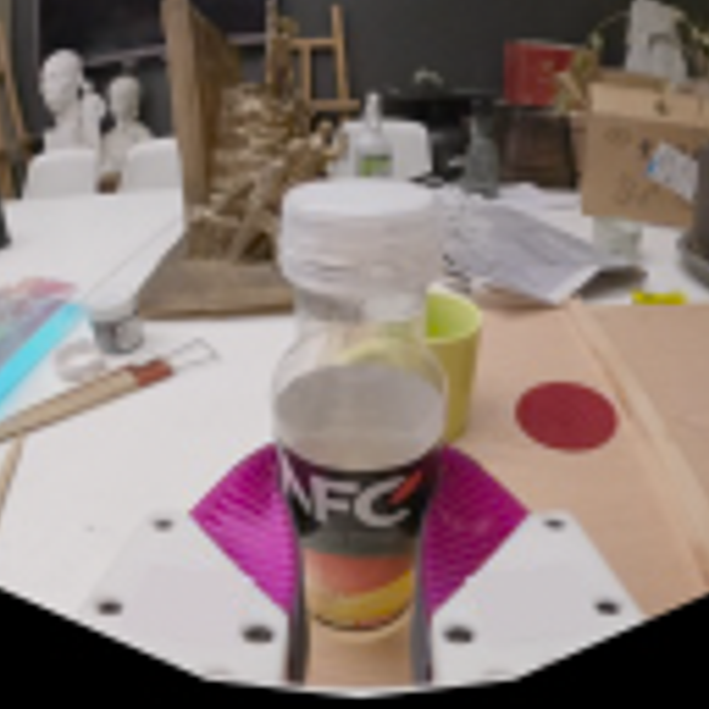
Prompt: pixel [484, 368] further than 0.7 m from cam
Response: Nope.

Prompt: I want to know how far pixel [91, 19] is from the camera. (in m)
Response: About 1.86 m from the camera.

Prompt: what's the real distance pixel [407, 41] to pixel [567, 252]
(in m)
Response: It comes to 2.00 m.

Prompt: Next, the distance between pixel [484, 368] and pixel [91, 19]. (in m)
Response: Just about 2.75 m.

